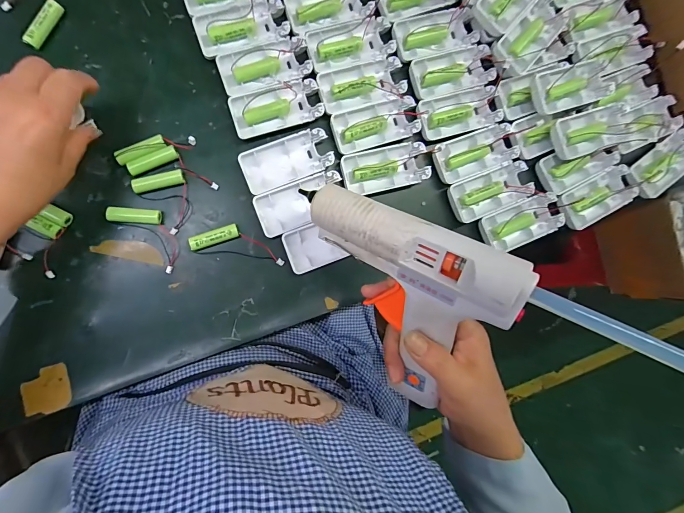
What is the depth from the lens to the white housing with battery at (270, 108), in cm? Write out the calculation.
Edges: (234, 127), (322, 103)
Real size parallel to the image plane ≈ 9.4 cm
Size in pixels = √((322 − 234)² + (127 − 103)²) = 91 px
Focal length ≈ 340 px
Distance = focal length × real size ÷ size in pixels = 340 × 9.4 ÷ 91 = 35.1 cm
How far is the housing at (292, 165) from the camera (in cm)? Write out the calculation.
Edges: (246, 183), (333, 151)
Real size parallel to the image plane ≈ 9.7 cm
Size in pixels = √((333 − 246)² + (183 − 151)²) = 93 px
Distance = focal length × real size ÷ size in pixels = 340 × 9.7 ÷ 93 = 35.5 cm
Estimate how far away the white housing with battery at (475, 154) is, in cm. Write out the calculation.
Edges: (438, 175), (516, 147)
Real size parallel to the image plane ≈ 9.4 cm
Size in pixels = √((516 − 438)² + (175 − 147)²) = 83 px
Distance = focal length × real size ÷ size in pixels = 340 × 9.4 ÷ 83 = 38.5 cm
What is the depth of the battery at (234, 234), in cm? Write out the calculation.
Edges: (188, 244), (284, 261)
Real size parallel to the image plane ≈ 10.0 cm
Size in pixels = √((284 − 188)² + (261 − 244)²) = 97 px
Distance = focal length × real size ÷ size in pixels = 340 × 10.0 ÷ 97 = 35.1 cm
